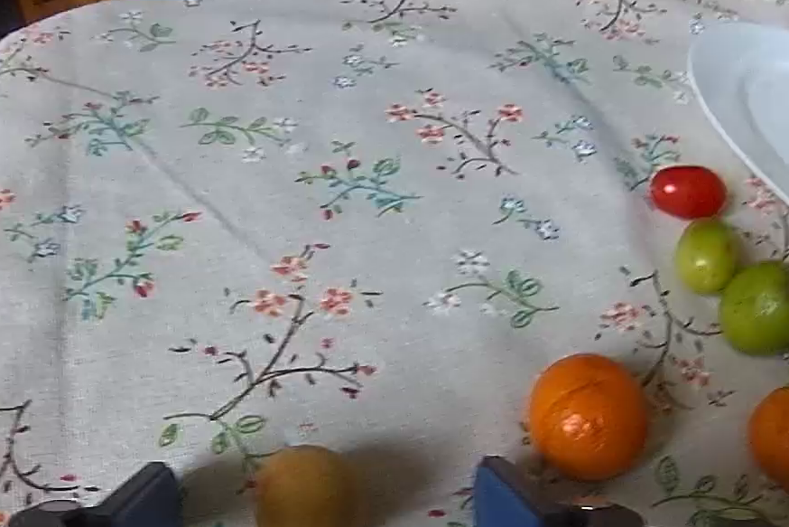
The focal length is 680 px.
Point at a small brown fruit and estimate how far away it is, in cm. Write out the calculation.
Position in the image: (310, 496)
Edge pixels: (256, 504), (360, 504)
Apparent size = 360 - 256 = 104 px
True size ≈ 2.3 cm
Distance = focal length · true size / apparent size = 680 · 2.3 / 104 = 15.0 cm
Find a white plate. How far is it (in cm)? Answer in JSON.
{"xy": [776, 92], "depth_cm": 28.5}
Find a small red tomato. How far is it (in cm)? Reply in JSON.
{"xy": [686, 190], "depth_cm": 22.1}
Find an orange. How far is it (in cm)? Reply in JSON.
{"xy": [586, 406], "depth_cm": 15.5}
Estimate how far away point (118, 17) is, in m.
0.310
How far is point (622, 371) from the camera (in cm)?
16.1
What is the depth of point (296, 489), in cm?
14.4
